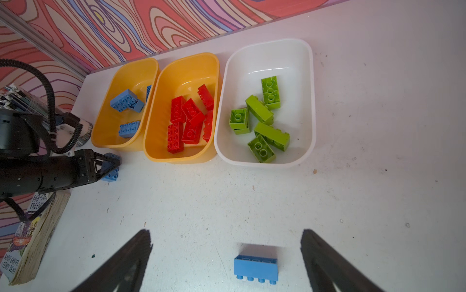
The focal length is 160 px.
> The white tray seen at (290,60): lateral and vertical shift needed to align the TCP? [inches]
5.8 inches right / 3.2 inches up.
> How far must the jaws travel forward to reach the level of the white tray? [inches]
12.8 inches.
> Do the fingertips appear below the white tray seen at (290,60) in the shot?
Yes.
